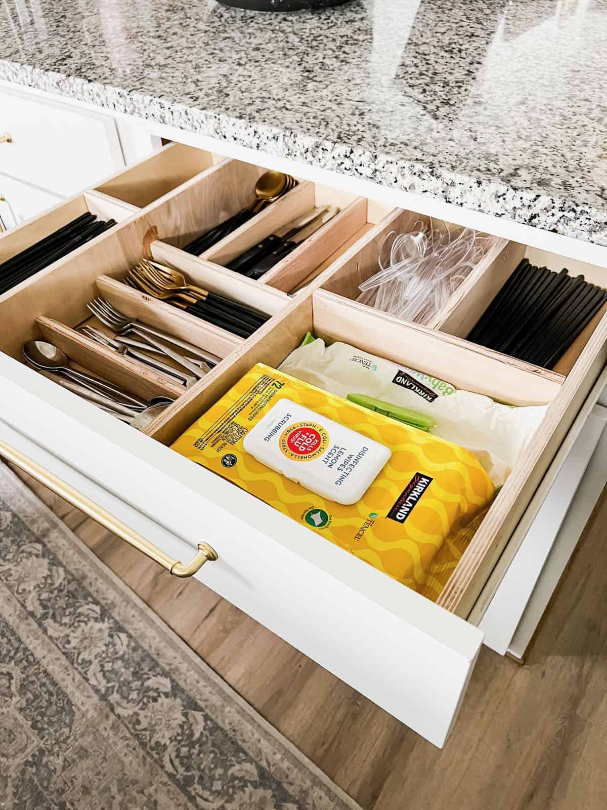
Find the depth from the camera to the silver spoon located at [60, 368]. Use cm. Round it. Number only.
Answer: 87
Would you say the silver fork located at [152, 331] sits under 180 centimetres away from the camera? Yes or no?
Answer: Yes.
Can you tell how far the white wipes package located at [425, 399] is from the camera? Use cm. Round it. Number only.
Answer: 78
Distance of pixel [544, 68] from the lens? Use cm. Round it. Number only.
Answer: 67
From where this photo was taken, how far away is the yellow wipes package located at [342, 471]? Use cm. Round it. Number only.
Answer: 67
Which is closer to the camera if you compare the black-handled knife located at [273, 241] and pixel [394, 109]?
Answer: pixel [394, 109]
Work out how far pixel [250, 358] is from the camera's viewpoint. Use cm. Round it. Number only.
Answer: 79
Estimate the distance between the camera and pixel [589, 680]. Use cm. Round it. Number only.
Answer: 99
